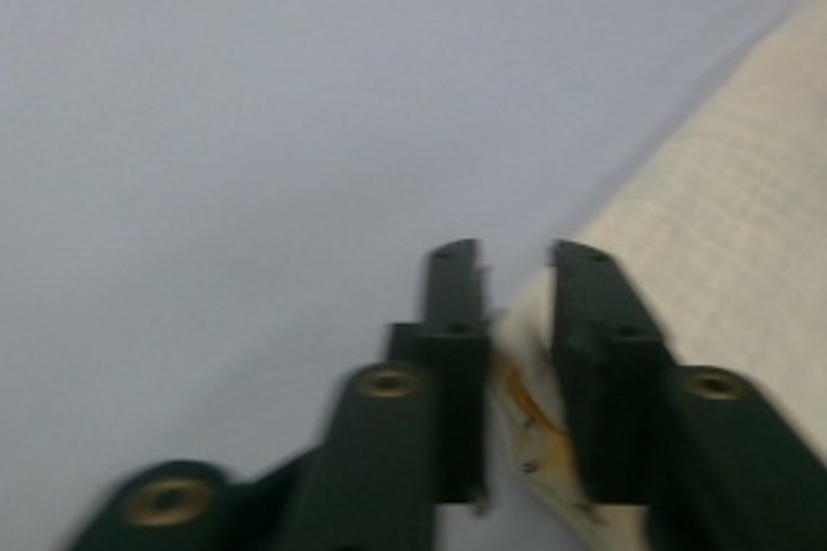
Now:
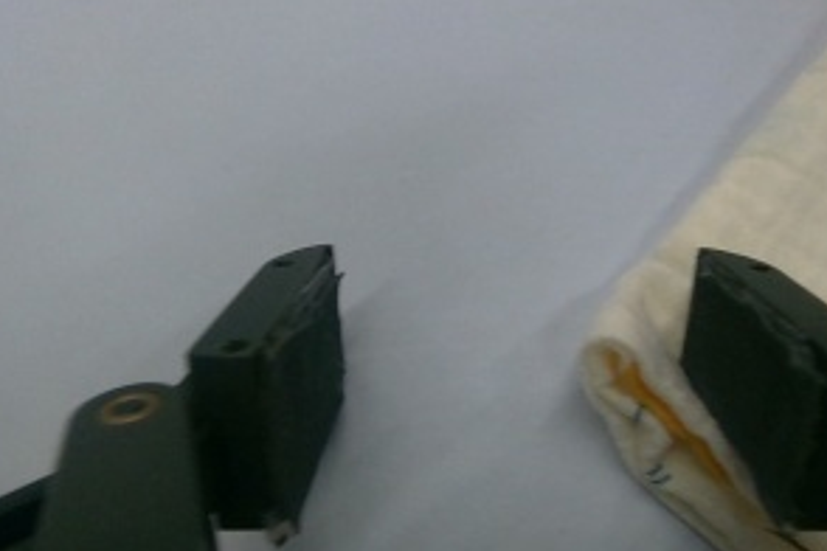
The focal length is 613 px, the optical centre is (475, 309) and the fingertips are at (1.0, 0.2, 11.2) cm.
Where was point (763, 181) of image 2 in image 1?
[637, 215]
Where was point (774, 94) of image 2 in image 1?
[644, 155]
